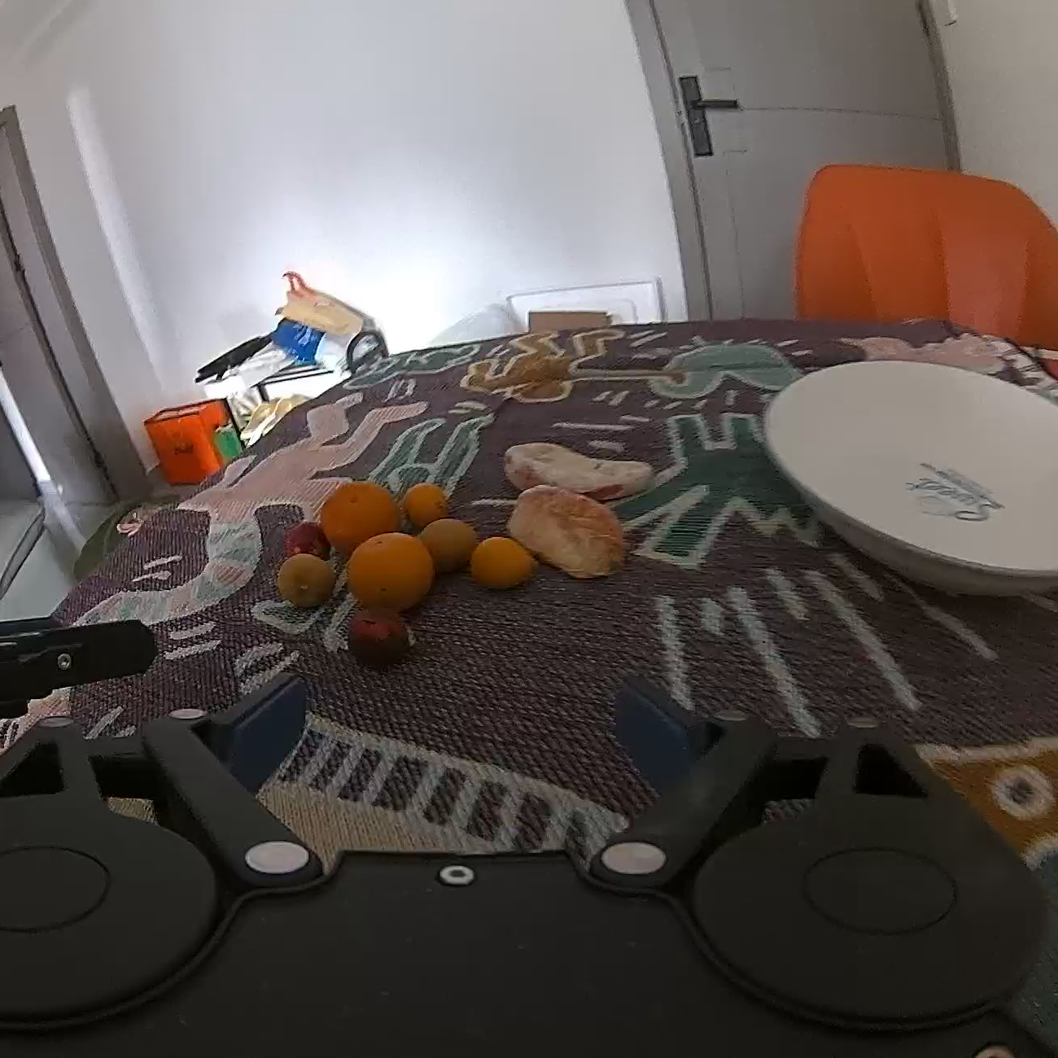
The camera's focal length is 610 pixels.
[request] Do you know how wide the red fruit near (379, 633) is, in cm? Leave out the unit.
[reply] 2.5
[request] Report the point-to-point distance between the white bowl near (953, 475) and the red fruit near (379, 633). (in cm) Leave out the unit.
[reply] 30.0
